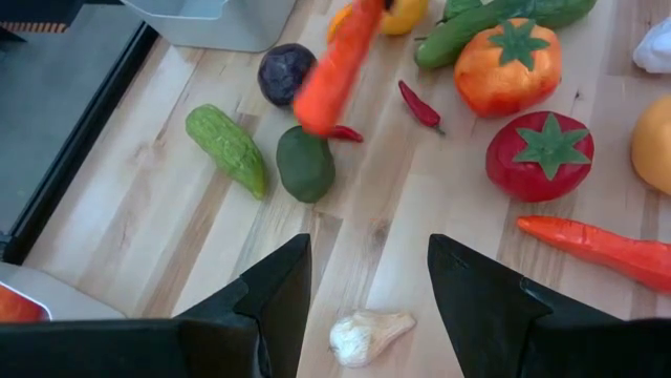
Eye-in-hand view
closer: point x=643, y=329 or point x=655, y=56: Point x=643, y=329.
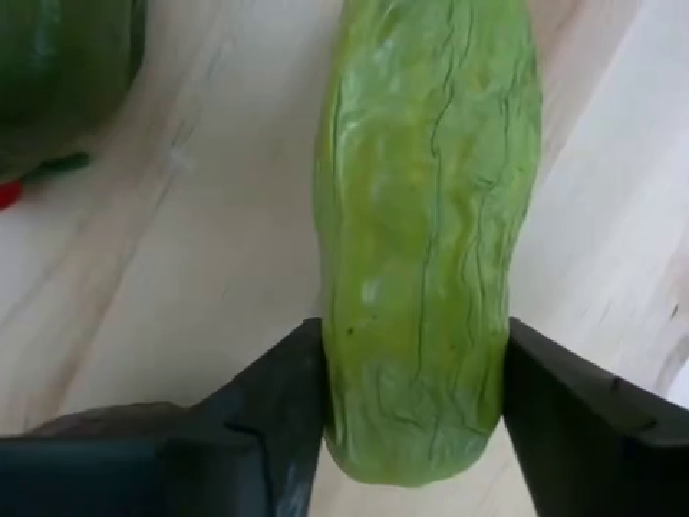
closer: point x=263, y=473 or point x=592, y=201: Point x=263, y=473.
